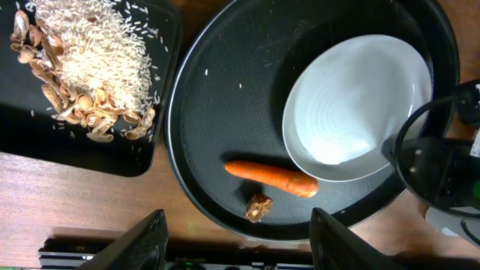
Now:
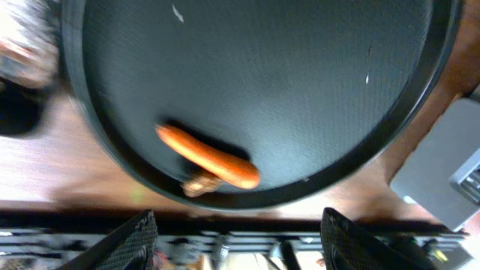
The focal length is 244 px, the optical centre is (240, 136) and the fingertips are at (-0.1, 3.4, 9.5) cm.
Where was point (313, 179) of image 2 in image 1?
[349, 211]
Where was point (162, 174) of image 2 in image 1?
[220, 207]
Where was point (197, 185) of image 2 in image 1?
[254, 211]
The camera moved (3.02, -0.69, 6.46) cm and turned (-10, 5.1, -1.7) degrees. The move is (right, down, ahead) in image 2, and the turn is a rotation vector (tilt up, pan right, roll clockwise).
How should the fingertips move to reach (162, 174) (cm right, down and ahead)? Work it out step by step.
Same point in image 1: (220, 207)
Lens distortion: small
Corrected for the turn = (220, 207) rotated by (10, -5.1, 1.7) degrees = (197, 162)
Shift in x = 197 − 162 = 35 px
Pixels from centre = 197 − 240 = -43 px
Depth = (focal length × move right − pixels from centre × move ahead) ÷ shift = (244 × 3.02 − (-43) × 6.46) ÷ 35 = (736.88 − (-277.78)) ÷ 35 = 1014.66 ÷ 35 = 29.0 cm
Right of the camera = (x − centre x) × depth ÷ focal length = (162 − 240) × 29.0 ÷ 244 = -9.3 cm
Down from the camera = (y − centre y) × depth ÷ focal length = (174 − 136) × 29.0 ÷ 244 = 4.5 cm
Offset = (right, down, depth) − fingertips = (-9.3, 4.5, 29.0) − (-0.1, 3.4, 9.5) = (-9.2, 1.1, 19.5) cm
Between the fingers? no
